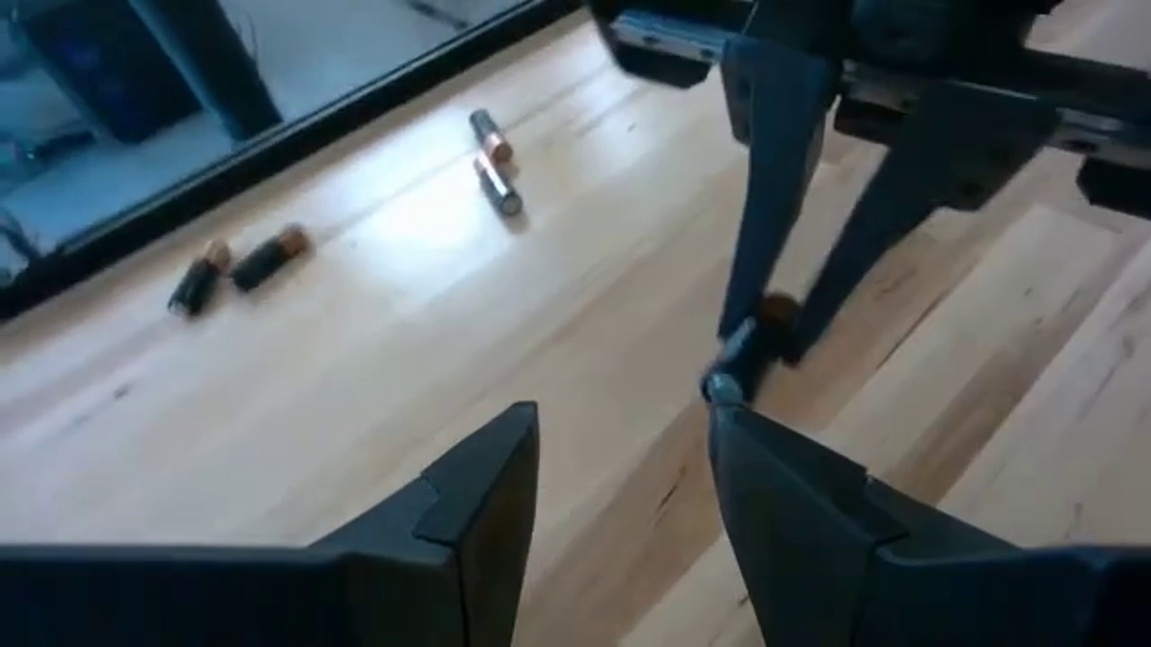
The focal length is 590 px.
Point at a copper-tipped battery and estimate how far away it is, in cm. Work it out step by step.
Pixel: (285, 245)
Opposite edges: (234, 284), (303, 232)
Size in the image = √((303 - 234)² + (284 - 232)²) = 86 px
Physical size ≈ 4.8 cm
Distance = focal length × physical size / size in the image = 590 × 4.8 / 86 = 32.9 cm
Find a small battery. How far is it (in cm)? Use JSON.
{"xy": [500, 194], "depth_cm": 32.2}
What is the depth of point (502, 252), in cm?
30.9
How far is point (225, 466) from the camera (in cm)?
25.2
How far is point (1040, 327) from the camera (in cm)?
23.3
